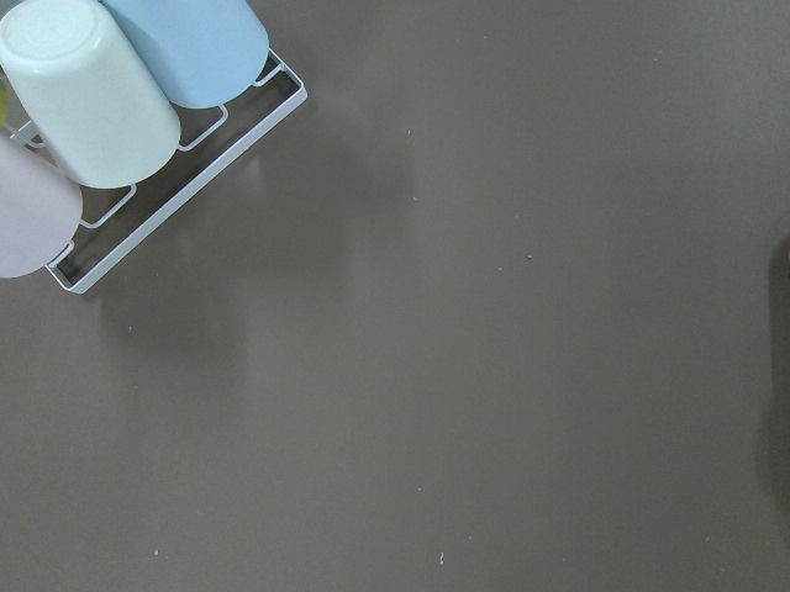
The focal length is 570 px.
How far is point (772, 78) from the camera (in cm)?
40.7
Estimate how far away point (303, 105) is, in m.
0.428
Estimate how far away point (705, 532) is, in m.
0.354
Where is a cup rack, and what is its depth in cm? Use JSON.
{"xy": [125, 215], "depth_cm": 41.9}
